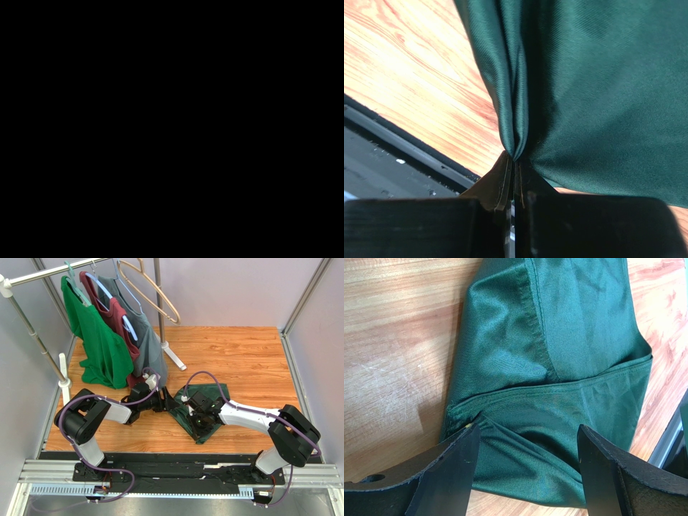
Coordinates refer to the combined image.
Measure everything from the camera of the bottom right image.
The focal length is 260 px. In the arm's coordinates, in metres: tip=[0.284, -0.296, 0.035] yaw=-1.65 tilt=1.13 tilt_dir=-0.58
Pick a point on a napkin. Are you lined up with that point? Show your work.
Napkin: pixel (557, 342)
Where the gripper would land if lowered straight down: (500, 428)
Gap right in the image ≈ 0.052 m
Gap up in the image ≈ 0.064 m
Image right, in the arm's axes = (cos(yaw), sin(yaw)) = (cos(-1.65), sin(-1.65)) = (-0.079, -0.997)
Image up, in the arm's axes = (-sin(yaw), cos(yaw)) = (0.997, -0.079)
Move = gap right · image right + gap up · image up = 0.052 · (-0.079, -0.997) + 0.064 · (0.997, -0.079) = (0.060, -0.057) m
Goal = tip + move = (0.284, -0.296) + (0.060, -0.057) = (0.344, -0.353) m
Length of the move = √(0.060² + (-0.057)²) = 0.083 m
Lined up (within 0.02 m)? 0.083 ≥ 0.02, so no
